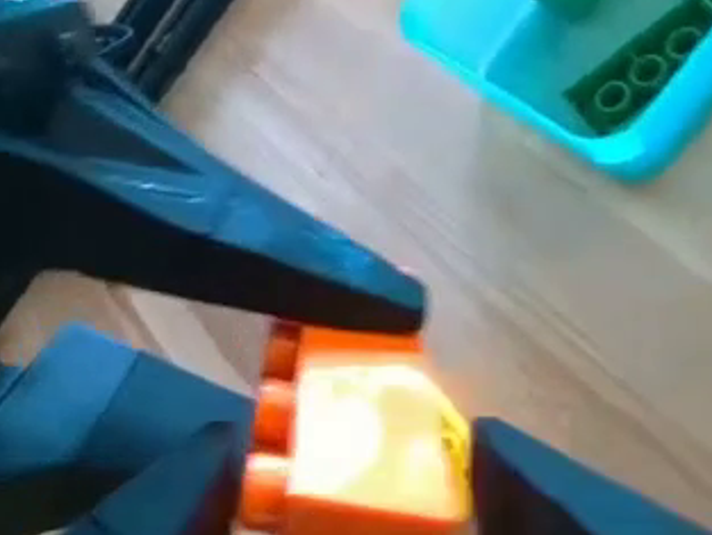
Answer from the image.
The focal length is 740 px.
the camera and point (376, 110) more than 37 inches apart? Yes or no?
No.

Estimate the distance that separates point (58, 228) and point (376, 110). Report lengths in inches. Tell me briefly.
About 12.5 inches, straight-line.

Say the depth of point (58, 228). Report lengths in inches. Tell me briefly.
About 4.4 inches.

Which object lies further away from the lens, point (369, 221) or point (283, 488)? Tell me briefly.
I think point (369, 221).

